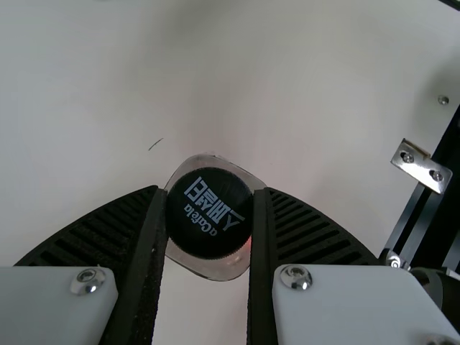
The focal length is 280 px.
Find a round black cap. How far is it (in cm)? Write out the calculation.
Location: (210, 200)
Edge pixels: (209, 167), (209, 258)
Size in the image = 258 - 167 = 91 px
True size ≈ 3.8 cm
Depth = focal length × true size / size in the image = 280 × 3.8 / 91 = 11.7 cm
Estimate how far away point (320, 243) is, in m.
0.087
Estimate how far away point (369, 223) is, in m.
0.315
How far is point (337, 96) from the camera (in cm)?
35.3
